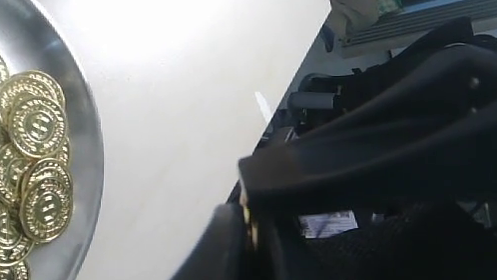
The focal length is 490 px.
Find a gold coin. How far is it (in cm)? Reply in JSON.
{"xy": [38, 131], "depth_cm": 26.8}
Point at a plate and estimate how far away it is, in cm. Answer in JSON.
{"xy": [0, 17], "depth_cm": 26.2}
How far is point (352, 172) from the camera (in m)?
0.11
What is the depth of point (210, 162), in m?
0.44
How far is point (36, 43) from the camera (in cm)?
27.8
